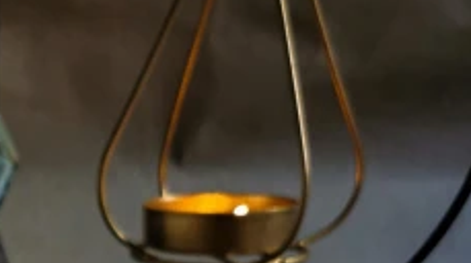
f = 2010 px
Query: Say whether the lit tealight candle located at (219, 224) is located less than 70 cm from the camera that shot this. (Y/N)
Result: Y
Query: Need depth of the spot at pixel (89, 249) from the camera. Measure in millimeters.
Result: 707 mm
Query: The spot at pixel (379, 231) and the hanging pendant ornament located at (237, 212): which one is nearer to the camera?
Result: the hanging pendant ornament located at (237, 212)
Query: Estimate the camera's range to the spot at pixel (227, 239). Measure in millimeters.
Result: 552 mm
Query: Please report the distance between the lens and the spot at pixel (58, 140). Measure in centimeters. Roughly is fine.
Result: 71 cm
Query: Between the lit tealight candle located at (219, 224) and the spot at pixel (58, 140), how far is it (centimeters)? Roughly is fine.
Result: 17 cm
